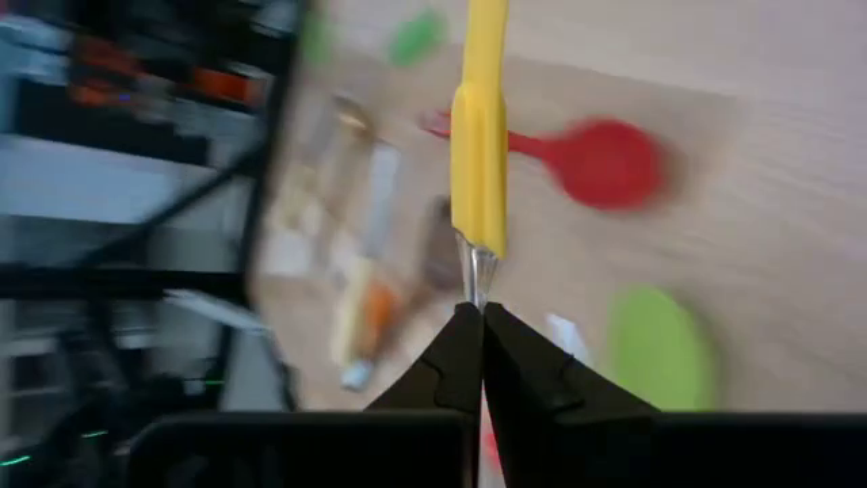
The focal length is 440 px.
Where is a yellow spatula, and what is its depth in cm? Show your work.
Location: (477, 129)
Opposite edges: (450, 155), (507, 155)
Apparent size = 507 - 450 = 57 px
Actual size ≈ 1.4 cm
Depth = focal length × actual size / apparent size = 440 × 1.4 / 57 = 10.8 cm
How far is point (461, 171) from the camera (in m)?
0.11
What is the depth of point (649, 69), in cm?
21.3
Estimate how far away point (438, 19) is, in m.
0.35
